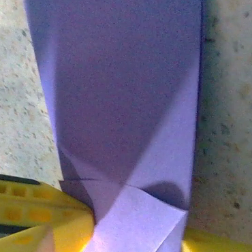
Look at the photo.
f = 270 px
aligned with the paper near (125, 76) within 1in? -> No.
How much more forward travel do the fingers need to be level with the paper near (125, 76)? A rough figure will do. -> 4cm.
